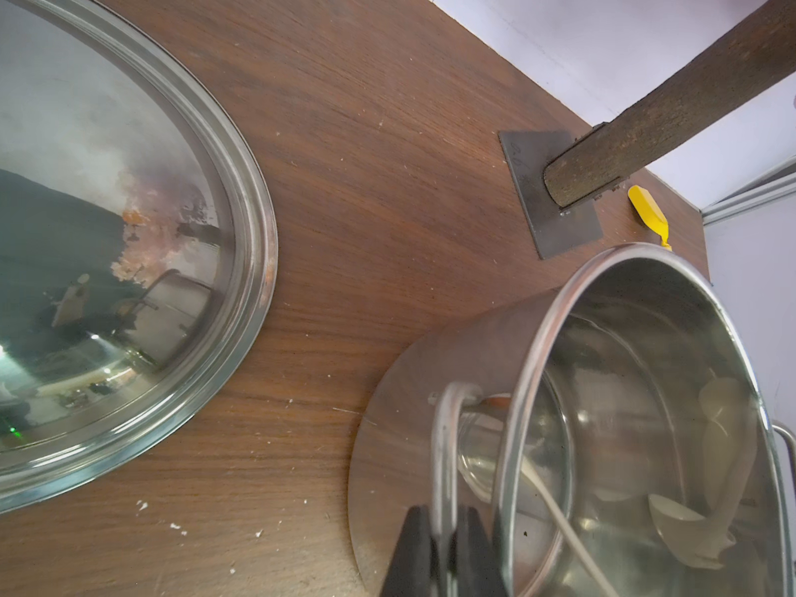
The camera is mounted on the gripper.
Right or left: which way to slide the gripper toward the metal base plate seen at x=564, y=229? Right
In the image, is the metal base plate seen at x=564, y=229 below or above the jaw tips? Above
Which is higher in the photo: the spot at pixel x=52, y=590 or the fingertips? The fingertips
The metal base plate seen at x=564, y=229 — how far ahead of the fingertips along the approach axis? About 14.4 in
